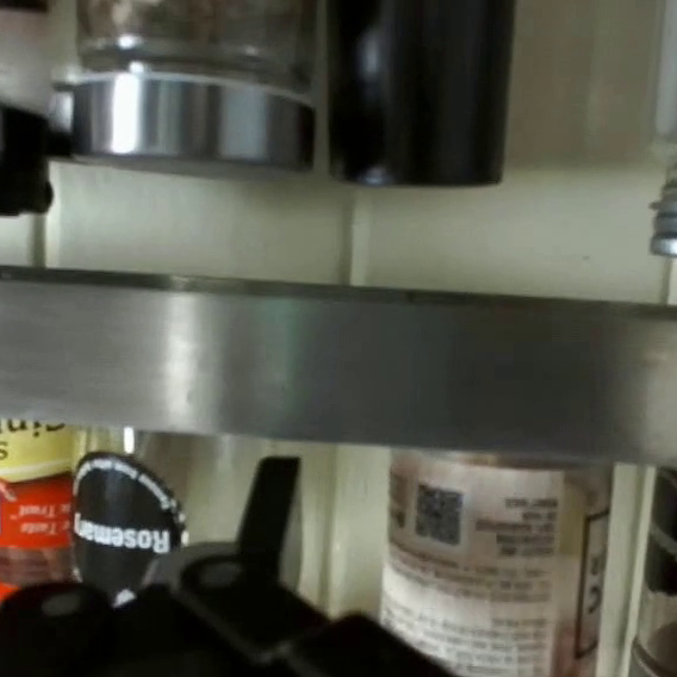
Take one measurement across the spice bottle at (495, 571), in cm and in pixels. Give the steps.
Actual span: about 4.2 cm
Edge pixels: (382, 563), (602, 580)
Apparent span = sqrt((602 - 382)^2 + (580 - 563)^2) = 221 px
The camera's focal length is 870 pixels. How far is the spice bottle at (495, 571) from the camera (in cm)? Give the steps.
Depth = focal length * actual span / apparent span = 870 * 4.2 / 221 = 16.5 cm
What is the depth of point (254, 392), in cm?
15.0
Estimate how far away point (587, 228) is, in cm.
22.5
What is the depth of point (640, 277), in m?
0.23
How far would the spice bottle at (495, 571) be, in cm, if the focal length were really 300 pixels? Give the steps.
Depth = focal length * actual span / apparent span = 300 * 4.2 / 221 = 5.7 cm
